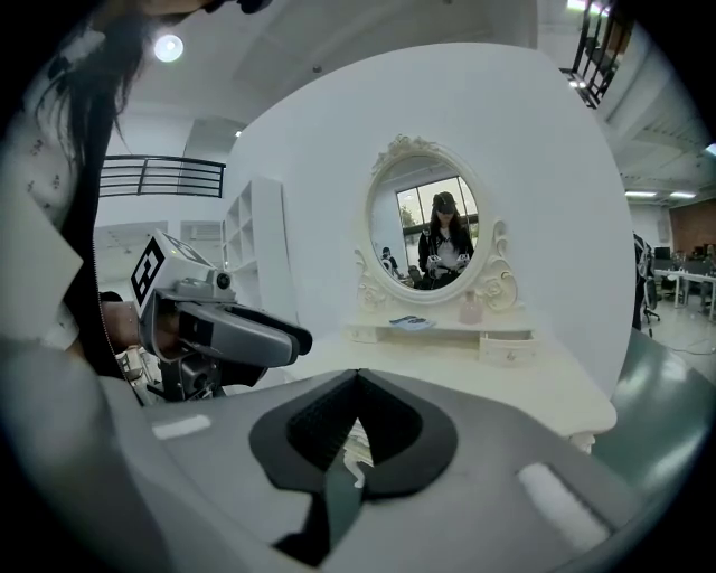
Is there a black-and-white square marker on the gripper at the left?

Yes, the gripper at the left carries a black-and-white square marker.

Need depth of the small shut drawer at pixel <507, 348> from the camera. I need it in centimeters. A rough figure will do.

approx. 34 centimetres

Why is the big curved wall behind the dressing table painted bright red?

The wall behind the dressing table is actually white, not red.

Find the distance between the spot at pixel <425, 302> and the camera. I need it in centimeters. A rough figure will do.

approx. 63 centimetres

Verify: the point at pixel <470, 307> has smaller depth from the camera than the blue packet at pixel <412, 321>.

yes

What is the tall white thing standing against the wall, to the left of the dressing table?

It is a white shelving unit with open compartments.

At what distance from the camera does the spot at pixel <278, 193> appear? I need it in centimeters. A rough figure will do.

approx. 118 centimetres

